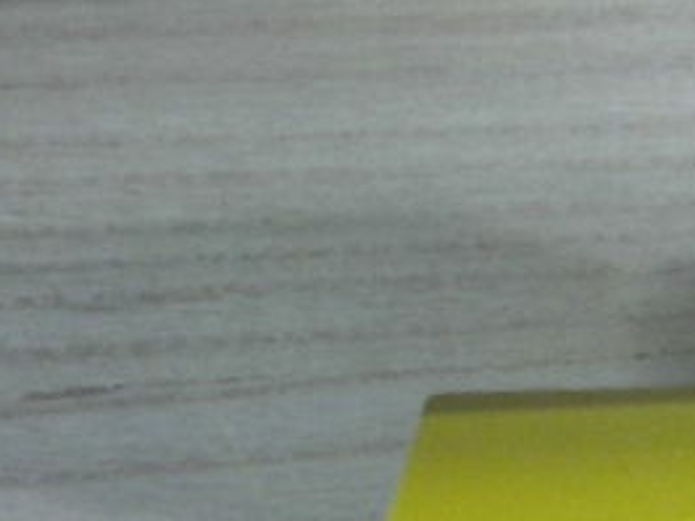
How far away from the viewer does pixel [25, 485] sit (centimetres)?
About 20.8 cm.
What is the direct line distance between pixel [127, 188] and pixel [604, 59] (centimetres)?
About 7.8 cm.
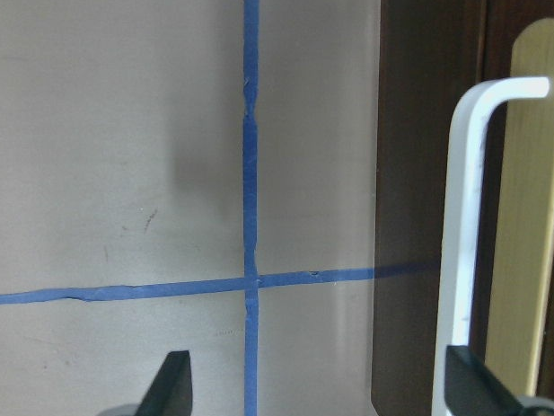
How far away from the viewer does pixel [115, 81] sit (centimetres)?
About 27.1 cm.
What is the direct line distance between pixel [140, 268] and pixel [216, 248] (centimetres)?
About 5.6 cm.
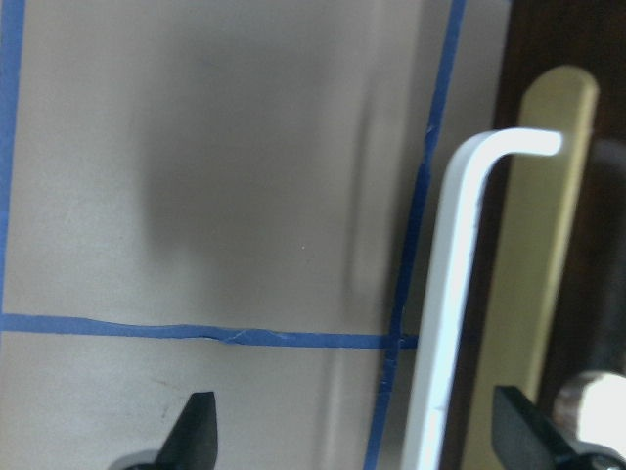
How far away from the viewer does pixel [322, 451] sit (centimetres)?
About 32.0 cm.
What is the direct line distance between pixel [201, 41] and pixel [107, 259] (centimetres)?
About 13.4 cm.
